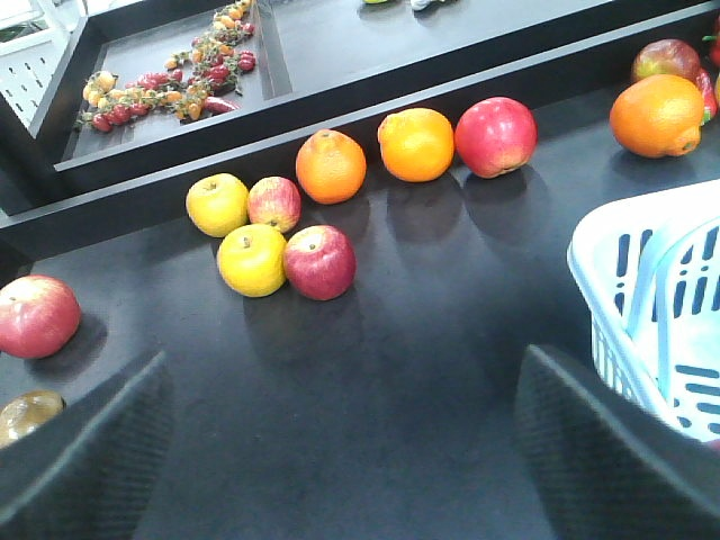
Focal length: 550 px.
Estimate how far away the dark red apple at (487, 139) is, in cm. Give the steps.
Physical size ≈ 9.3 cm
Edge pixels: (459, 154), (533, 117)
Size in the image = √((533 − 459)² + (154 − 117)²) = 83 px
Depth = focal length × physical size ÷ size in the image = 550 × 9.3 ÷ 83 = 61.6 cm
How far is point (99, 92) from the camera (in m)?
1.096
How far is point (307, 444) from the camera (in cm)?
49.3
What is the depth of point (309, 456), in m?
0.485
